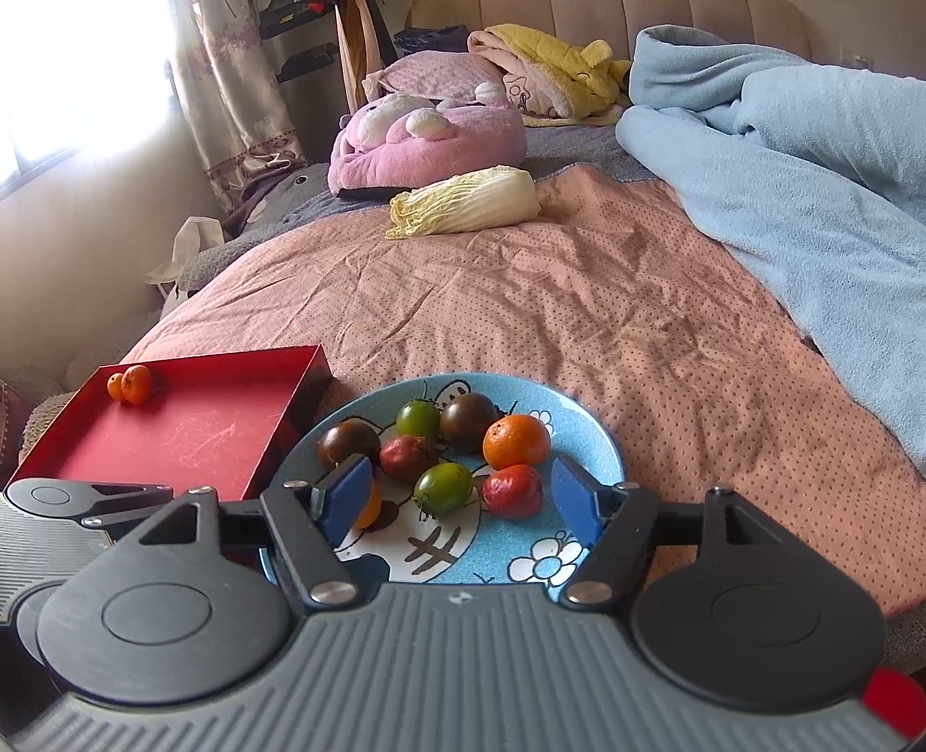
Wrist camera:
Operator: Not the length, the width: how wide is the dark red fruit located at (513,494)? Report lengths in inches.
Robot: 1.2 inches
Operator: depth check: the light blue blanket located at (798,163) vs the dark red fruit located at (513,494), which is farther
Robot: the light blue blanket
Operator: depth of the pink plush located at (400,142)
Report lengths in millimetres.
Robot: 639 millimetres
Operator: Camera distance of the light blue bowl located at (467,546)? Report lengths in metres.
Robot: 0.217 metres
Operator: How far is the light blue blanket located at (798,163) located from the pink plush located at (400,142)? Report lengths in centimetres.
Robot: 57.8 centimetres
